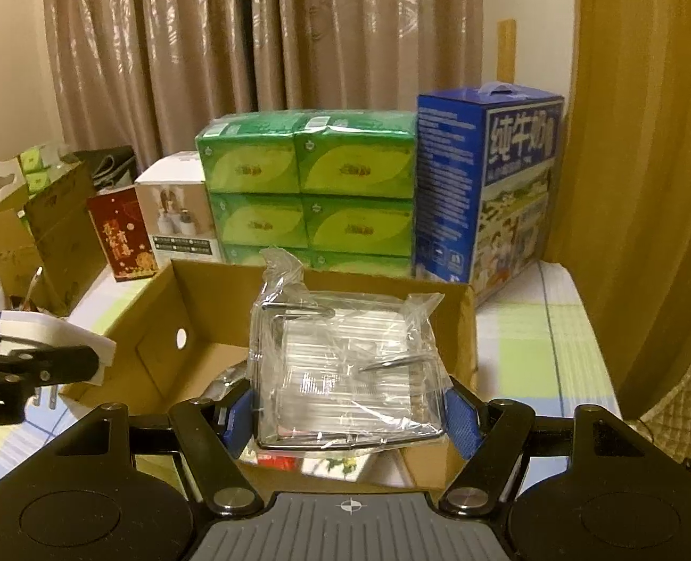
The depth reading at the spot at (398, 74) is 46.8 inches.
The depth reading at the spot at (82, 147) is 60.9 inches.
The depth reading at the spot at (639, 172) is 19.2 inches.
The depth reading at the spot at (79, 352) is 6.6 inches.
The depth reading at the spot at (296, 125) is 17.1 inches.
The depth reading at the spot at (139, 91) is 50.9 inches.
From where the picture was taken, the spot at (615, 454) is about 2.6 inches away.
